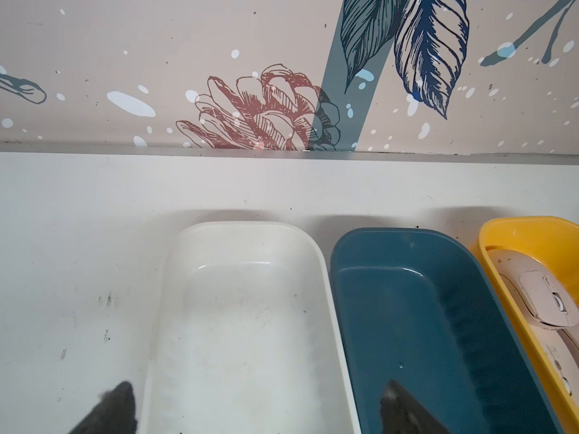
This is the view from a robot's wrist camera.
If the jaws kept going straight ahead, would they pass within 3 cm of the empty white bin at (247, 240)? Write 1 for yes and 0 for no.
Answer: 0
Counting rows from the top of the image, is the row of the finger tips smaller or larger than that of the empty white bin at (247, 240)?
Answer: larger
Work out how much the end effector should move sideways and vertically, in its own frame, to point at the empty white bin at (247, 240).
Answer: 0.4 in to the left and 2.5 in down
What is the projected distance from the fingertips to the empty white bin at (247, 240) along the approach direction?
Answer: around 8.6 in
